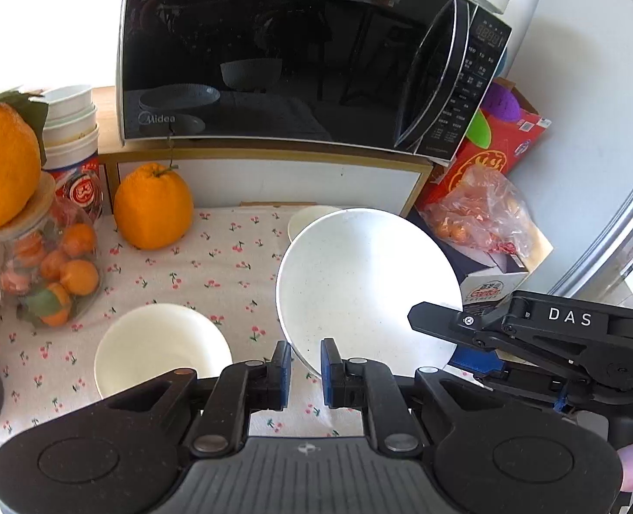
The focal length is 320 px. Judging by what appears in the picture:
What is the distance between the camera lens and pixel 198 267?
35.2 cm

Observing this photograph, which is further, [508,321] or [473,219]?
[473,219]

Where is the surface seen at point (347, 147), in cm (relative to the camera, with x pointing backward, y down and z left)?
(-47.0, -16.6, -4.8)

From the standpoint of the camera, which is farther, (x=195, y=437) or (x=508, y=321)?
(x=508, y=321)

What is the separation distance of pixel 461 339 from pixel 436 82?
0.33 m

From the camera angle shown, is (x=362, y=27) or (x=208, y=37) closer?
(x=208, y=37)

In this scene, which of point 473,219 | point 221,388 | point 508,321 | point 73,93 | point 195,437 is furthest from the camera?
point 473,219

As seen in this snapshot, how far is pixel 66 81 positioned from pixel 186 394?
2.359ft

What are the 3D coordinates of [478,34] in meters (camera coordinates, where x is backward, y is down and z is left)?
(-0.296, -0.283, -0.206)

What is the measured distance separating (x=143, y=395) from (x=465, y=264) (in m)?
0.66

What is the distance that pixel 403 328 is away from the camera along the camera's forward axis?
0.20m

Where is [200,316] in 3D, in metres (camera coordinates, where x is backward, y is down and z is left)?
(-0.265, 0.052, 0.101)

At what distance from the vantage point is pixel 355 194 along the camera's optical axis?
1.701 ft

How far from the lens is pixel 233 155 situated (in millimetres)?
406

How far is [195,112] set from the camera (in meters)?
0.30

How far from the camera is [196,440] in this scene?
5.6 cm

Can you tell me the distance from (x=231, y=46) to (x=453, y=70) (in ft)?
0.86

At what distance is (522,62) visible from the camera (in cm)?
61.6

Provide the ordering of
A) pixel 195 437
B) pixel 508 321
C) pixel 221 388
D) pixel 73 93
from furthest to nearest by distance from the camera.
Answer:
pixel 73 93 > pixel 508 321 > pixel 221 388 > pixel 195 437

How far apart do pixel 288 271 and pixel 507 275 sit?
2.193 feet

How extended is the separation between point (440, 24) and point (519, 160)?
1.881 feet

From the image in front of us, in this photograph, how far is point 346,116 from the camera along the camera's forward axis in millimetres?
361

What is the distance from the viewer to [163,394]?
0.259ft
